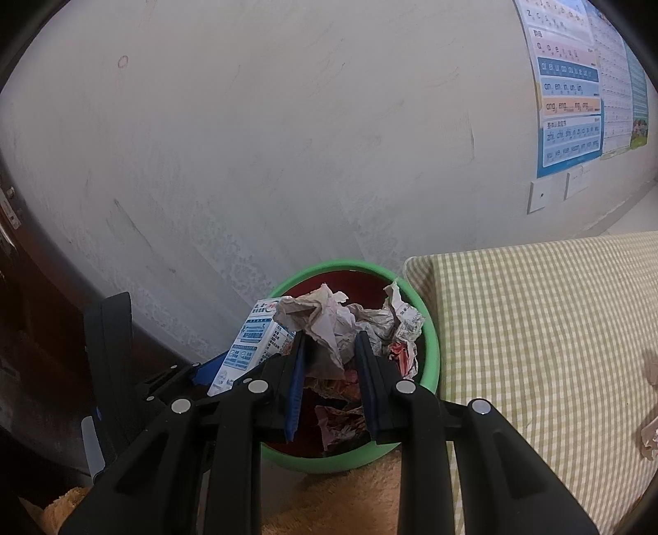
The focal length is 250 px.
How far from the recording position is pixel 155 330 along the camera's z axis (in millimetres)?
544

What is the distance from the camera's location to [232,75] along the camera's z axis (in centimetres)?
23.1

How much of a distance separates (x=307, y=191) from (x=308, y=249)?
0.369 feet

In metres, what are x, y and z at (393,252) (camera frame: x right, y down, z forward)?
(0.126, -0.050, 0.488)

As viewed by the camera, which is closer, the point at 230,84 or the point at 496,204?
the point at 230,84

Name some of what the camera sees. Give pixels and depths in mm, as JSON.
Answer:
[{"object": "green-checked cushion", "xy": [535, 329], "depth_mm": 194}, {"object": "green-rimmed bin", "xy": [430, 354], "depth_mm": 207}, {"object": "milk carton", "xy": [255, 342], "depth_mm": 203}]

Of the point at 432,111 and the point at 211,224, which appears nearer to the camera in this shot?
the point at 432,111

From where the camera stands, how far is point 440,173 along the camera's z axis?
0.38m

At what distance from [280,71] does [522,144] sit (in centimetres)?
46.0

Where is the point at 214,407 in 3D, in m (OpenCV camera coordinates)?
(-0.038, 0.043, 0.070)

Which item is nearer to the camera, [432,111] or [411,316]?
[411,316]

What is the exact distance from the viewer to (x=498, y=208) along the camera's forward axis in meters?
0.45

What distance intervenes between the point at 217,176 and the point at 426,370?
14.36 inches

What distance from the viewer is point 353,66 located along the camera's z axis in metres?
0.25

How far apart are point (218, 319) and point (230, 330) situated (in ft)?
0.15

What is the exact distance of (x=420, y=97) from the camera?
28.7cm

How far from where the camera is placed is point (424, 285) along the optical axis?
12.66 inches

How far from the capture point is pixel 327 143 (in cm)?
32.6
